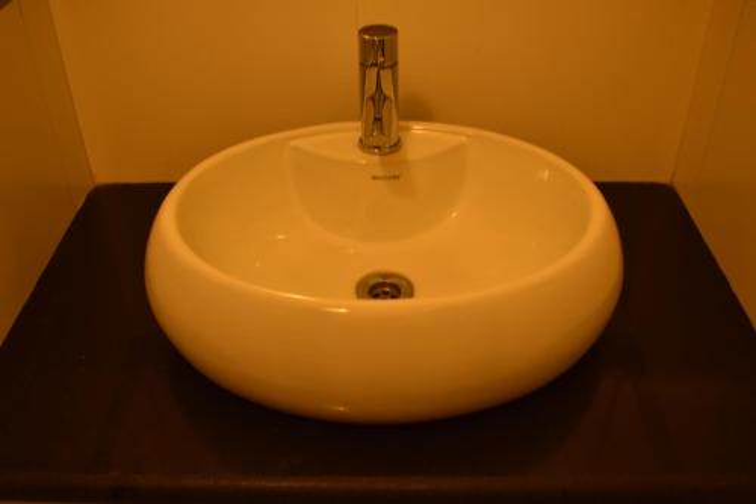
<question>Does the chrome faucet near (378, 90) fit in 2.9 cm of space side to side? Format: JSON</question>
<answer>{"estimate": false}</answer>
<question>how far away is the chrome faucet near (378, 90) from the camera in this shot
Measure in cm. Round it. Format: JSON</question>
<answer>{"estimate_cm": 120}</answer>
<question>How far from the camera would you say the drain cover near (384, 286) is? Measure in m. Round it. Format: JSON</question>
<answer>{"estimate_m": 1.23}</answer>
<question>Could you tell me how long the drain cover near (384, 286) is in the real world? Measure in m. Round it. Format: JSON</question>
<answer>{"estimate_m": 0.06}</answer>
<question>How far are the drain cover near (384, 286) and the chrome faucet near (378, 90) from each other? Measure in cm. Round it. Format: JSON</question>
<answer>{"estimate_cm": 22}</answer>
